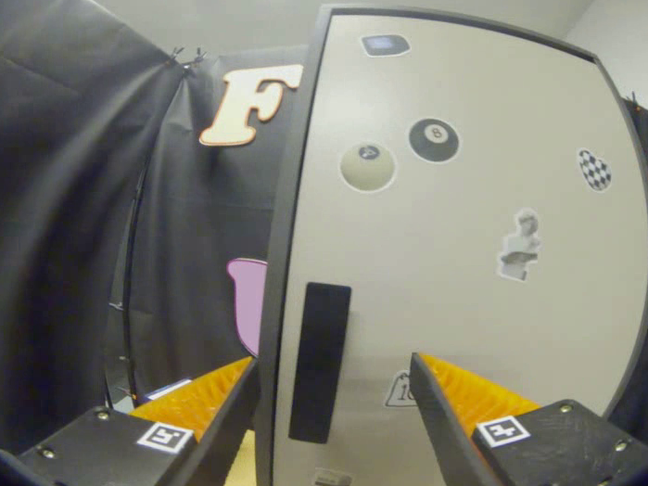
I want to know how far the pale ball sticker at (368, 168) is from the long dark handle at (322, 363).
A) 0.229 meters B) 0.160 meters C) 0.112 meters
B
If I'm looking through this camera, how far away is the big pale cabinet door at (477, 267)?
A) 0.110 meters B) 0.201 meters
B
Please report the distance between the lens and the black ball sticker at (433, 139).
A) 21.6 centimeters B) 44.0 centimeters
A
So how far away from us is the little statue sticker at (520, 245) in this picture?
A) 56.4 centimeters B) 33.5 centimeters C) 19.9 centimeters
C
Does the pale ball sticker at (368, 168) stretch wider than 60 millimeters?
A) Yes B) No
B
